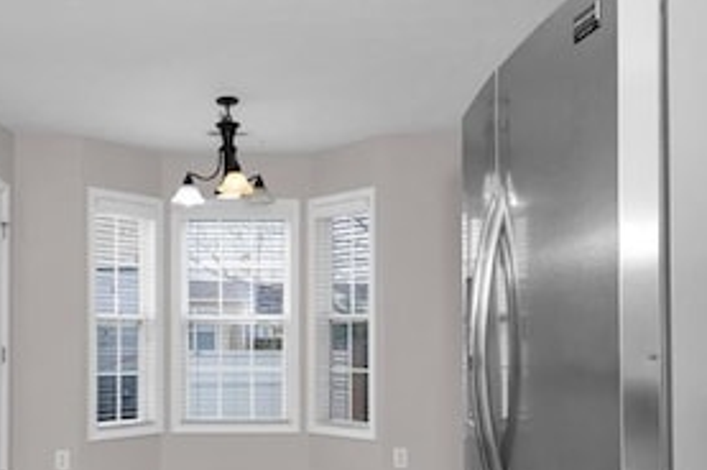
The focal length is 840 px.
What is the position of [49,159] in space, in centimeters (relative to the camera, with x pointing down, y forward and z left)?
(-48, 531, 195)

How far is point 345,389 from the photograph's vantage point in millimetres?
5707

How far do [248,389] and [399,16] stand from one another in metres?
3.12

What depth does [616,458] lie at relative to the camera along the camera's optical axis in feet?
4.60

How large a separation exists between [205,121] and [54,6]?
177 centimetres

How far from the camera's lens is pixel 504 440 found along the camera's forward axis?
184 centimetres

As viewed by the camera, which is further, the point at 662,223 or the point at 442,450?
the point at 442,450

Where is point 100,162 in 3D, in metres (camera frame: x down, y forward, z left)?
(-0.47, 5.47, 1.66)

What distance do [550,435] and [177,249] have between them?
454 cm

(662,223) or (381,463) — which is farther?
(381,463)

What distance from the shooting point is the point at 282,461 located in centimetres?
575

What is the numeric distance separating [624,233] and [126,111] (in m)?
3.83

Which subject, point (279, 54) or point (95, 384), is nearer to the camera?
point (279, 54)

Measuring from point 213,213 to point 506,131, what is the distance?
13.7 feet

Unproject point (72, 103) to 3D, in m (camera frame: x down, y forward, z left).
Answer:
(-0.72, 4.61, 1.55)

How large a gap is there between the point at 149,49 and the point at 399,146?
7.09 feet

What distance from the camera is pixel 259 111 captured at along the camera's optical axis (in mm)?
4859

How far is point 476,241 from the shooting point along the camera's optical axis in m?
2.16

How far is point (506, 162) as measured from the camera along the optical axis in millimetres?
1928

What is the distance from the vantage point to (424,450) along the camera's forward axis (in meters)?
5.37

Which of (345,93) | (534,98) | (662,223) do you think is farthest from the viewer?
(345,93)

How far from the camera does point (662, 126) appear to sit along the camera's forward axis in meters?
1.46

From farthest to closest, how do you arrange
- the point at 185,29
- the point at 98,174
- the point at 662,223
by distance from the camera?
the point at 98,174 > the point at 185,29 > the point at 662,223
